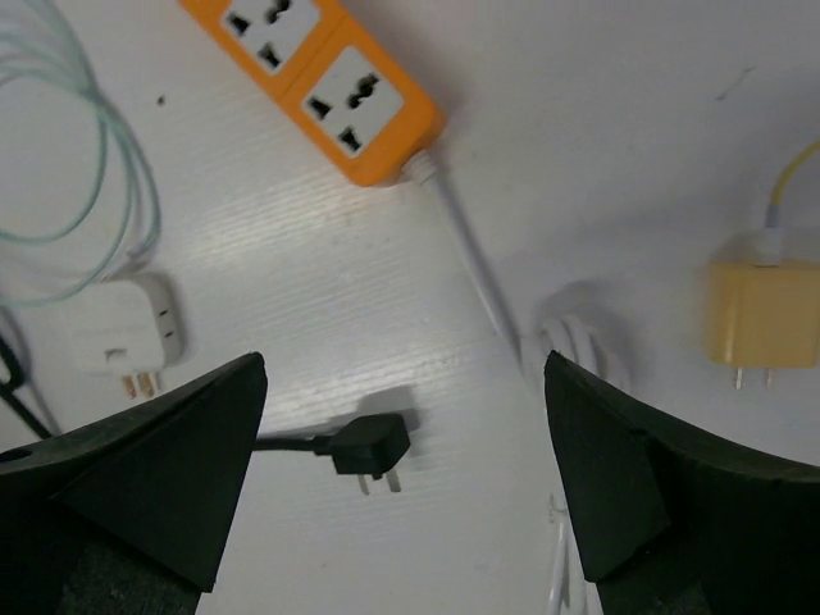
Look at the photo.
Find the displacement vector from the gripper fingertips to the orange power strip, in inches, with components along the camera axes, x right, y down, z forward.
-1.5, -4.7, 2.4
